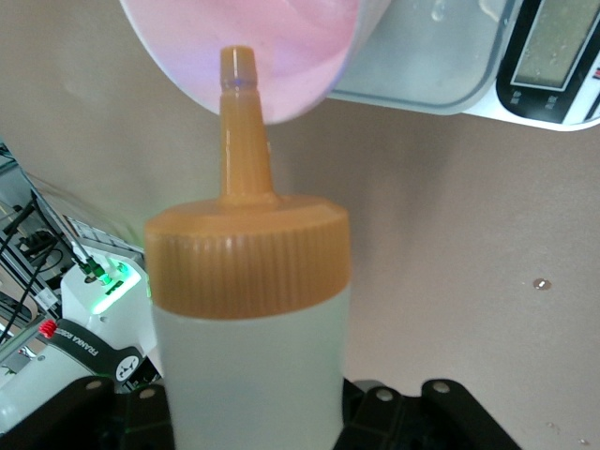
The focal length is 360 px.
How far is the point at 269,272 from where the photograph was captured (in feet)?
0.24

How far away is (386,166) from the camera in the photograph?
249 millimetres

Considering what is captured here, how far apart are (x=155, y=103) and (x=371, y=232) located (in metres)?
0.22

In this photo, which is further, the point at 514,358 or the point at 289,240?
the point at 514,358

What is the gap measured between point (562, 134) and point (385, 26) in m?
0.11

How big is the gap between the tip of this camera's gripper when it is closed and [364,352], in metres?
0.28

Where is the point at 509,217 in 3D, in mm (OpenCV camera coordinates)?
(133, -6, 231)

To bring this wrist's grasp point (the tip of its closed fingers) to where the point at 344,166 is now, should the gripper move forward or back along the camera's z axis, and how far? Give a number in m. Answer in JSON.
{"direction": "forward", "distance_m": 0.101}

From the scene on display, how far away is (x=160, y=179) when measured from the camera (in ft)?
1.27

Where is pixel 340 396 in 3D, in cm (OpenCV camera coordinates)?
(1.2, 5.4, 11.5)

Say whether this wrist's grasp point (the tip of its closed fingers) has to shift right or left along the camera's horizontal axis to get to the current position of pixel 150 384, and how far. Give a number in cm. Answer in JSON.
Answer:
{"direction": "left", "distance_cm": 4.0}

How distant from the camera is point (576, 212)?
21.0cm

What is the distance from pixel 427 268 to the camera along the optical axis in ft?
0.95

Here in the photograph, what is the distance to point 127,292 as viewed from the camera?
52.4cm

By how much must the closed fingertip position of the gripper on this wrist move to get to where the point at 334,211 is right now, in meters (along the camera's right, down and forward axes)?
(0.036, -0.071, 0.120)

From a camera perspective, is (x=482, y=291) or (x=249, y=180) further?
(x=482, y=291)

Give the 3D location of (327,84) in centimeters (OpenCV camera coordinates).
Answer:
(0.7, -3.9, 10.0)

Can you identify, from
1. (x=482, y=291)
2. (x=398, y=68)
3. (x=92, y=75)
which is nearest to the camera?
(x=398, y=68)

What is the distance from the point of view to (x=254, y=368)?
7.9 cm

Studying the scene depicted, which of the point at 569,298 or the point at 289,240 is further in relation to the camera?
the point at 569,298

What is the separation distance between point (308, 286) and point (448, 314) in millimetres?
273

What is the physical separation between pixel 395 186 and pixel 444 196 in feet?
0.11

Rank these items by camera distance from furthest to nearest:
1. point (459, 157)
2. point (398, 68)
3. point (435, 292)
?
point (435, 292), point (459, 157), point (398, 68)

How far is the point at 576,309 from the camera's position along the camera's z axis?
0.25 metres

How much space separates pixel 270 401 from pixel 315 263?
0.111ft

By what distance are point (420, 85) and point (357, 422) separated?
146 mm

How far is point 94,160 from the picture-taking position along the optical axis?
1.403ft
